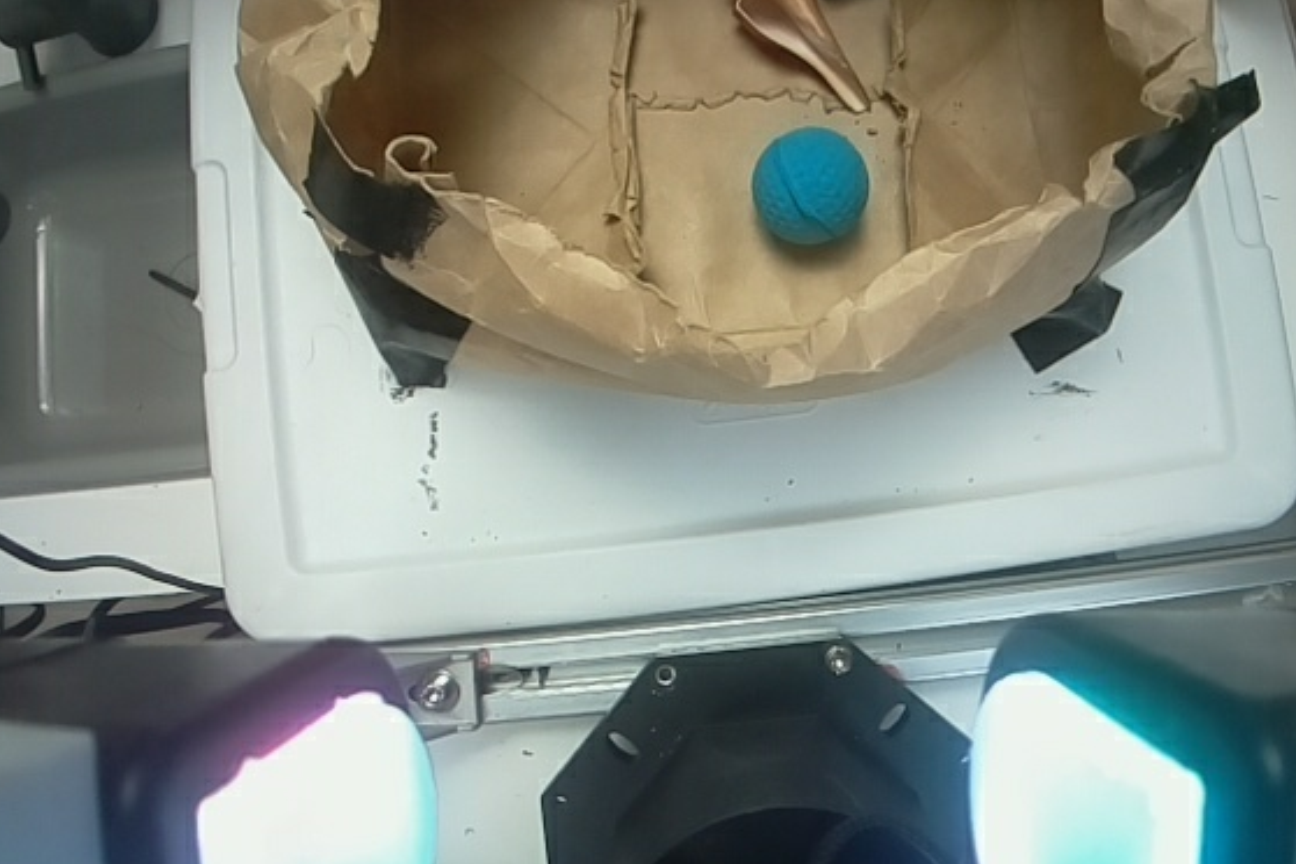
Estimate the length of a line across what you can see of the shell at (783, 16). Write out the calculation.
Real size ≈ 2.8 cm
Edge pixels: (748, 32), (821, 1)
Size in pixels = sqrt((821 - 748)^2 + (32 - 1)^2) = 79 px
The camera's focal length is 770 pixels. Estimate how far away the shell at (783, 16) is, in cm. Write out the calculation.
Depth = focal length * real size / size in pixels = 770 * 2.8 / 79 = 27.3 cm
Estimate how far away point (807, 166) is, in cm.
25.1
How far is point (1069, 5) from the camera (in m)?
0.27
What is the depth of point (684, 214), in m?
0.29
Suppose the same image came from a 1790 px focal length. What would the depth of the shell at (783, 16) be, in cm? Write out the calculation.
Depth = focal length * real size / size in pixels = 1790 * 2.8 / 79 = 63.4 cm
